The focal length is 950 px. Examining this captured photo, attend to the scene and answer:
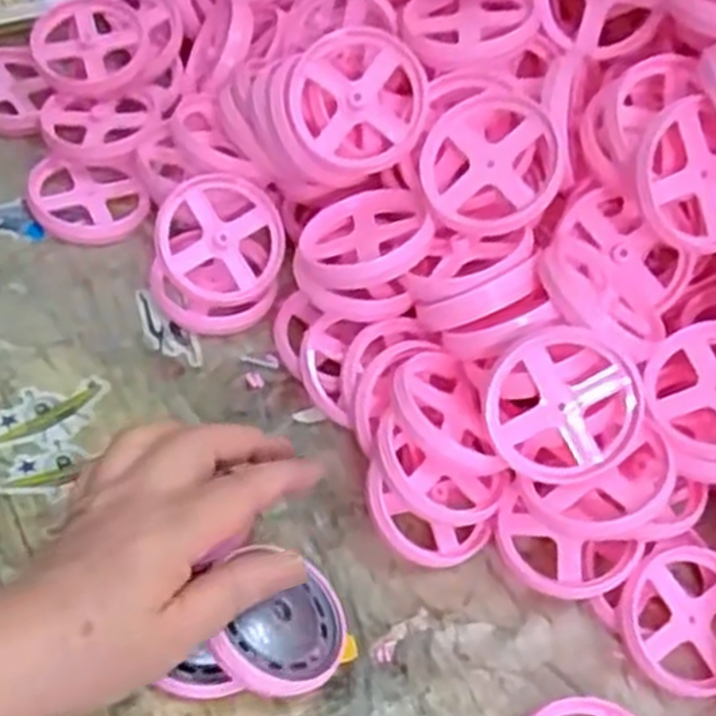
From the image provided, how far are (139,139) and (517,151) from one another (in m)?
0.211

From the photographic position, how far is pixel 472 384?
43.2 cm

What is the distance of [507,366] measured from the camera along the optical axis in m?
0.404

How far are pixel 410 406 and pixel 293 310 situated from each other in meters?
0.107

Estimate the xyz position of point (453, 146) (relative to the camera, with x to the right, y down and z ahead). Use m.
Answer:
(0.045, -0.099, 0.474)

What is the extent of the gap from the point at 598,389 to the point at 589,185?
11.5 centimetres

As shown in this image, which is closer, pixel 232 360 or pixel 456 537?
pixel 456 537

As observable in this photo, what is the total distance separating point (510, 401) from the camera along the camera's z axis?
0.415m

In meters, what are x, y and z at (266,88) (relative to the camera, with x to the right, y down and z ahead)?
(-0.044, -0.127, 0.477)

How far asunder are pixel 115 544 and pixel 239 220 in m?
0.223

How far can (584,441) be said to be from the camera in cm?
41.1

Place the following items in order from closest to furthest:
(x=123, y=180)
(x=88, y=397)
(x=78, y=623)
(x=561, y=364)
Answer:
(x=78, y=623) < (x=561, y=364) < (x=88, y=397) < (x=123, y=180)

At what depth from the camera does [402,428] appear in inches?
16.85

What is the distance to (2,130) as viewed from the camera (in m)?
0.560

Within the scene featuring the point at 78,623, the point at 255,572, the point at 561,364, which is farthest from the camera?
the point at 561,364

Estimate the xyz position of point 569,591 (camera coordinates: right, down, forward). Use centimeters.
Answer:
(9.4, 10.3, 41.2)

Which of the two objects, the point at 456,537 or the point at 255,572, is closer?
the point at 255,572

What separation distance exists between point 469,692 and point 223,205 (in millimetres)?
279

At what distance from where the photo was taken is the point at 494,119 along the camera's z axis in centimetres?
47.2

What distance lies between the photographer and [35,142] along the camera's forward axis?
55.5 cm

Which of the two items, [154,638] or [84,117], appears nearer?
[154,638]

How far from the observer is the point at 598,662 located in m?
0.411

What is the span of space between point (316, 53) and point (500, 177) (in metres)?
0.108
